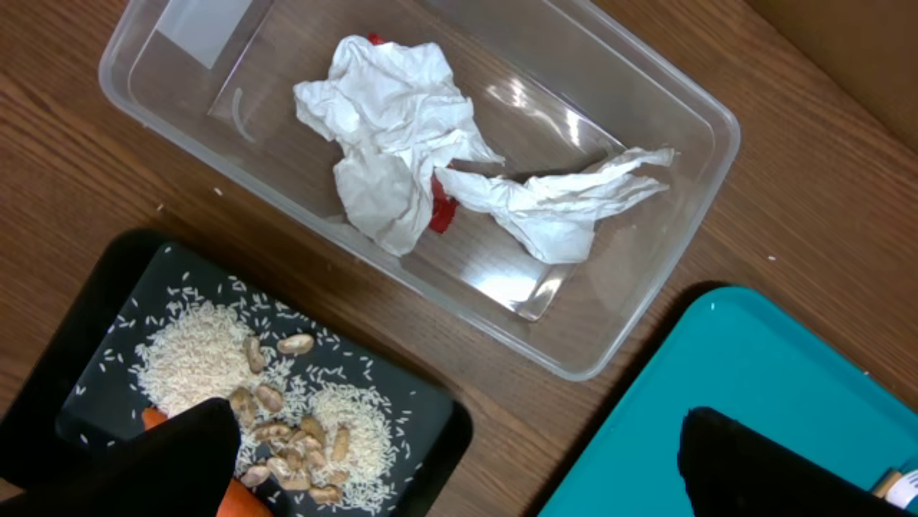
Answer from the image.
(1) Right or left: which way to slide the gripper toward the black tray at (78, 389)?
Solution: left
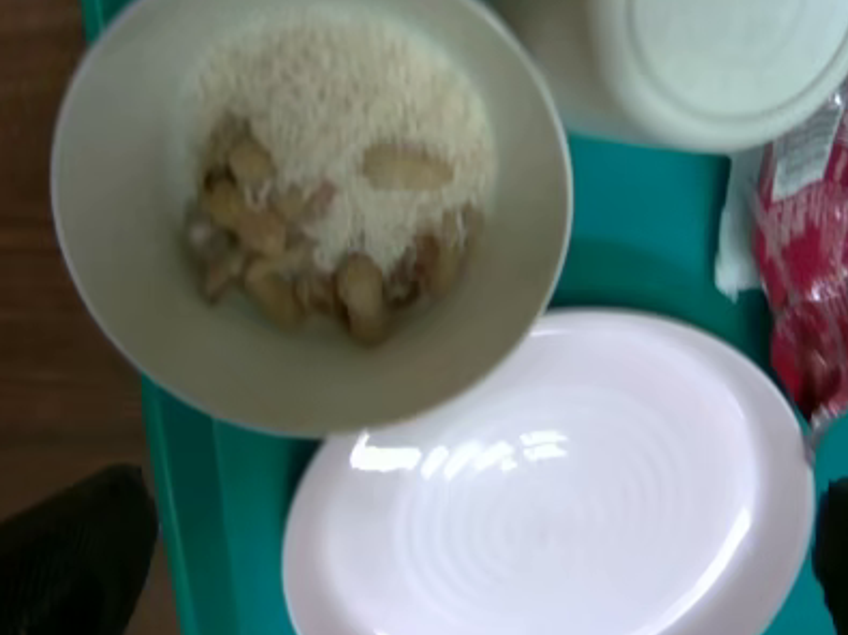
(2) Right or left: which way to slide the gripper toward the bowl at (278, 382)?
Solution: left
